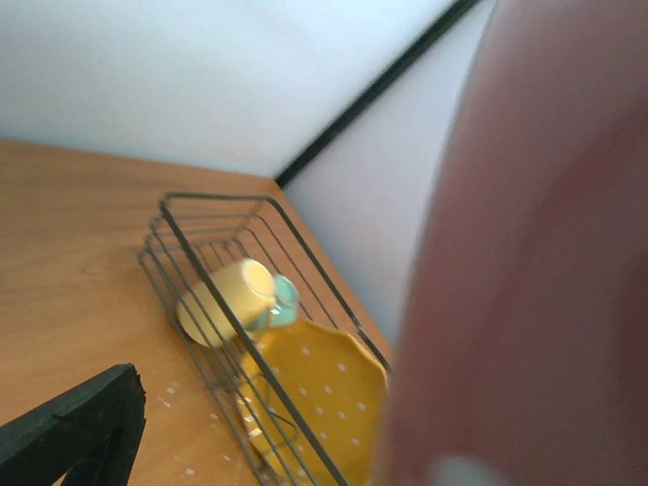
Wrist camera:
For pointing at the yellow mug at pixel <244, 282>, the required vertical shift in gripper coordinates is down.
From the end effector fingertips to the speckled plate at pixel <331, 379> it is 13.8 in.
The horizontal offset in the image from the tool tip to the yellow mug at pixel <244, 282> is 3.7 in to the left.
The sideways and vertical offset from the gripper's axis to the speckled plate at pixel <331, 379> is 0.3 in to the right and 9.4 in down.
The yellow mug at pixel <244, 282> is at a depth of 17.9 in.
